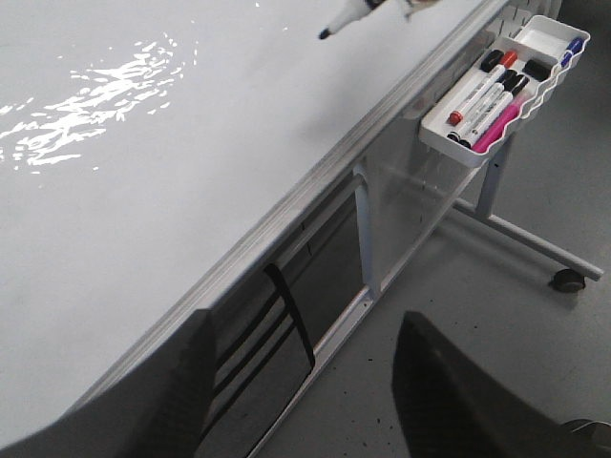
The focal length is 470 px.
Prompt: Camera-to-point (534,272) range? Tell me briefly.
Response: Point (534,272) has a depth from the camera of 115.5 cm.

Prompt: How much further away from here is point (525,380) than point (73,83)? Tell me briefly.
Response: The additional distance from the camera to point (525,380), beyond point (73,83), is 75.3 cm.

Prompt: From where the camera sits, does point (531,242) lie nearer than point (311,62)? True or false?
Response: false

